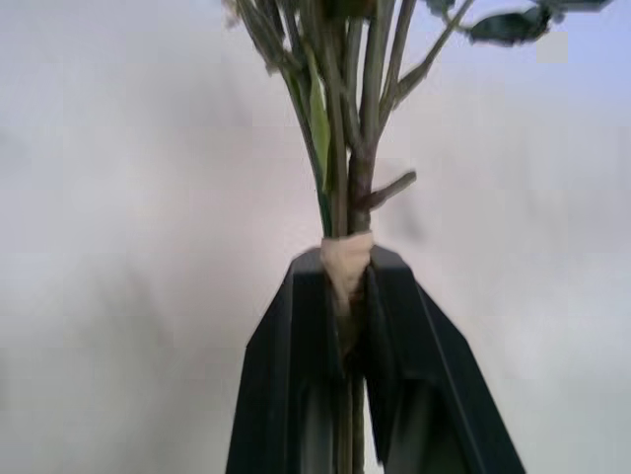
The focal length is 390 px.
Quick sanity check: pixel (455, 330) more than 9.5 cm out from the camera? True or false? false
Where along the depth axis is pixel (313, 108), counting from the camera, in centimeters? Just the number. 8.6
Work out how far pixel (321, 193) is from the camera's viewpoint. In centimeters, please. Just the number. 9.0
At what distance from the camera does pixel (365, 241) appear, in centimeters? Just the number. 8.2
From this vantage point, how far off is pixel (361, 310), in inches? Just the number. 3.1
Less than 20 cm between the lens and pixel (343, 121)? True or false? true
